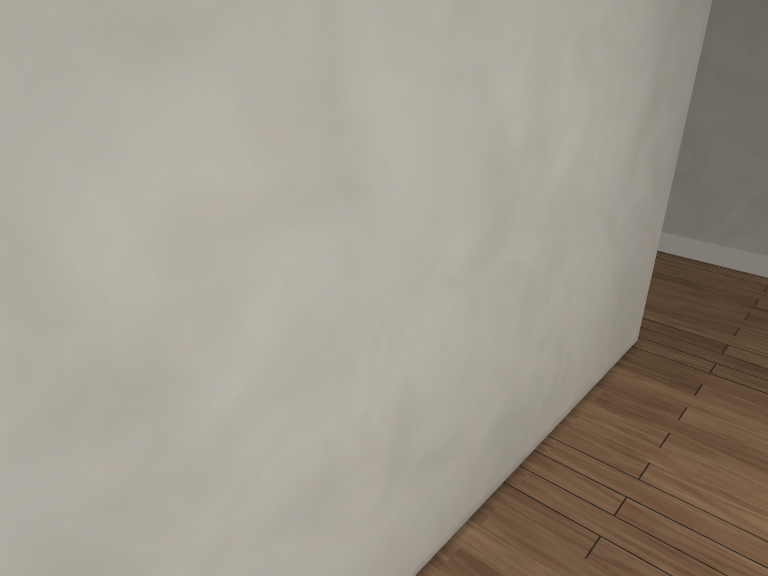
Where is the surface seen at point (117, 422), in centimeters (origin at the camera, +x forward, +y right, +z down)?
(98.2, -44.5, 22.5)

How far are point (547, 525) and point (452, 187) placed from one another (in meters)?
1.461

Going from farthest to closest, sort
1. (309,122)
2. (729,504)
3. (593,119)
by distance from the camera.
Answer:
(729,504)
(593,119)
(309,122)

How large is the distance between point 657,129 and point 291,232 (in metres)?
2.136

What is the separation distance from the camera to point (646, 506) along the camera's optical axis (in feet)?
7.716

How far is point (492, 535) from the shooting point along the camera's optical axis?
7.302ft

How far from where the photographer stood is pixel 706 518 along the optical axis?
2.297 metres

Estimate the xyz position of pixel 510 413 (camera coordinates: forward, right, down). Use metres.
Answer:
(2.303, 0.496, 0.492)

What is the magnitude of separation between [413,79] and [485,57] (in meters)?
0.288

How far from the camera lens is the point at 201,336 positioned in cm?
106.1

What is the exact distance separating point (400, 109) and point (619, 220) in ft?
5.468

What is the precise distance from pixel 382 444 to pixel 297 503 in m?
0.312

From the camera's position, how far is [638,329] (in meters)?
3.436

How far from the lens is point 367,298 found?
55.00 inches

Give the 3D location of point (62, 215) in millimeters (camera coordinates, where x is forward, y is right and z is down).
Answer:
(818, -448, -101)

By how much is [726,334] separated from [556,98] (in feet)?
8.103

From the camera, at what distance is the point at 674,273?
170.85 inches

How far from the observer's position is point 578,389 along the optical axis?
288.9 centimetres

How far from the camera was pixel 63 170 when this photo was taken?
0.802 metres

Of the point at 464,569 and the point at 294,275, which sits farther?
the point at 464,569

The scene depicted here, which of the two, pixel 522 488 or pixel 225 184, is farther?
pixel 522 488

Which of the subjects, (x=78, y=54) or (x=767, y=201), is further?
(x=767, y=201)

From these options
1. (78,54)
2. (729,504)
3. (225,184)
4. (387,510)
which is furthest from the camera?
(729,504)
